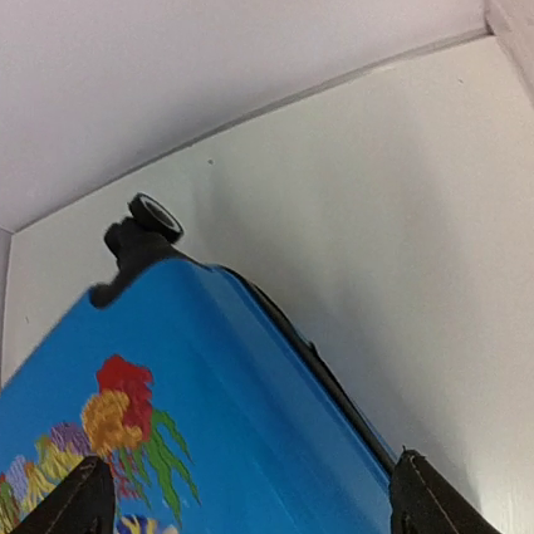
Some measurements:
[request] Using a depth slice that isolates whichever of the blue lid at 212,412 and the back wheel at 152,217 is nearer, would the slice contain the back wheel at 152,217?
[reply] No
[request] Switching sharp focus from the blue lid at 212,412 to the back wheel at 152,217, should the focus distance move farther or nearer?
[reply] Farther
